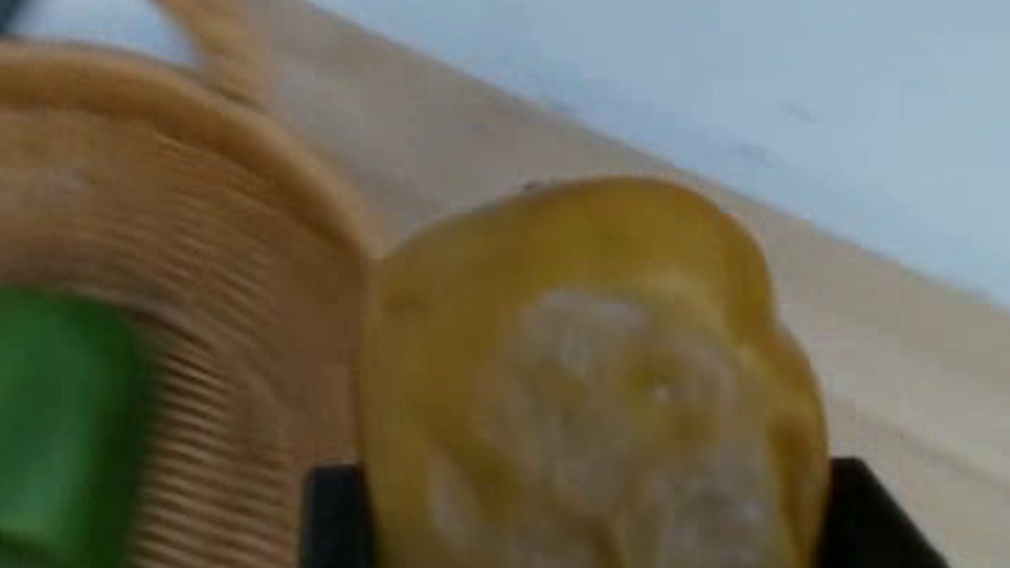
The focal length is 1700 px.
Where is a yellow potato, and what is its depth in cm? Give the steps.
Location: (611, 456)
Edges: (376, 520), (825, 486)
Apparent span = √((825 − 376)² + (520 − 486)²) = 450 px
Physical span ≈ 4.3 cm
Depth = focal length × physical span ÷ apparent span = 1700 × 4.3 ÷ 450 = 16.2 cm
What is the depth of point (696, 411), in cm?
16.0
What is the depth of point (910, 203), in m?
0.506
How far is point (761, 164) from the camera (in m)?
0.522
